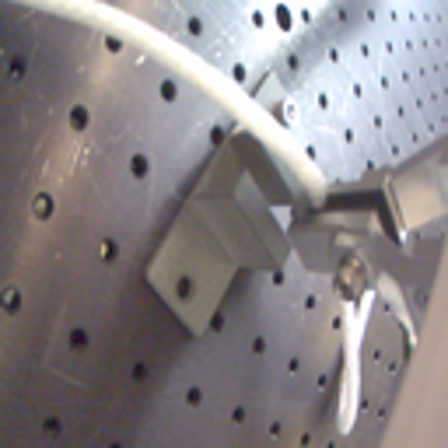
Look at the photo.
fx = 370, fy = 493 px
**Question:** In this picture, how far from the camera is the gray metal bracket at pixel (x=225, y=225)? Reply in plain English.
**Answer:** I'd say 12.8 centimetres.

